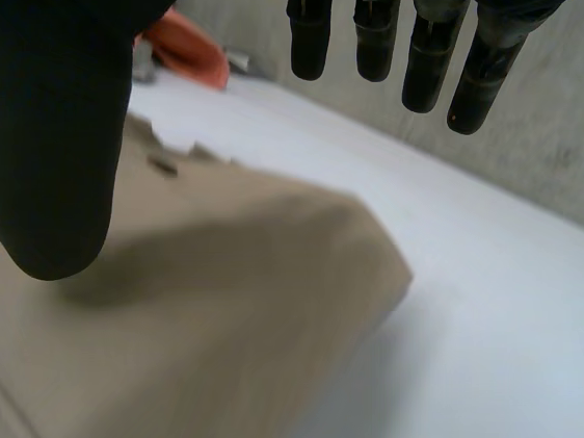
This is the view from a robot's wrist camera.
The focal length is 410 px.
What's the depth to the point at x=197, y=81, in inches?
Looks like 23.8 inches.
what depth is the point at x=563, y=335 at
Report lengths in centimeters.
The depth is 28.7 centimeters.
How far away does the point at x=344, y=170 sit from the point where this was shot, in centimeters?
About 45.2 centimeters.
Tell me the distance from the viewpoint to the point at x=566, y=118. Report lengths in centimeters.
Somewhere near 51.9 centimeters.
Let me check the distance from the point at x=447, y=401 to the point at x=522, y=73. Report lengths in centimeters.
I get 49.0 centimeters.
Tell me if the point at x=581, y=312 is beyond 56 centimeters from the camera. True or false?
false
